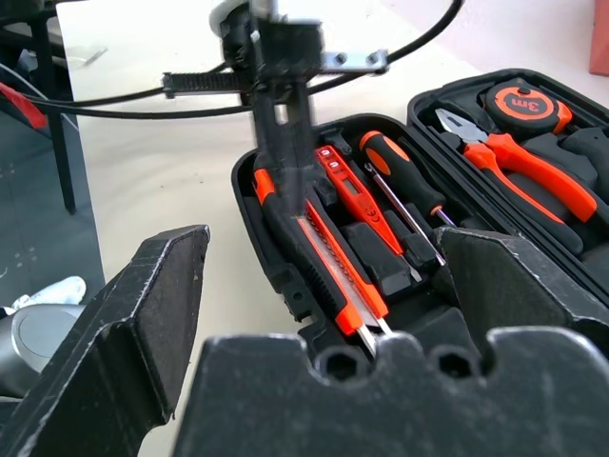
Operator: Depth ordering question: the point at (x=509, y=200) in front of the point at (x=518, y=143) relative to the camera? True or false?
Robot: true
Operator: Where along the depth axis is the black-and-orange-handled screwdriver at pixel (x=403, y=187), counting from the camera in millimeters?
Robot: 260 millimeters
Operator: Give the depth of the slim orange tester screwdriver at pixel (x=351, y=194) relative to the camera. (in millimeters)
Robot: 253 millimeters
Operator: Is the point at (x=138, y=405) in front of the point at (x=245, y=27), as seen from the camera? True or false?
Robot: true
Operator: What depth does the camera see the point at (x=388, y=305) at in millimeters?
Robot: 215 millimeters
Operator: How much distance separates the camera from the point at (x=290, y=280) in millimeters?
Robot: 212 millimeters
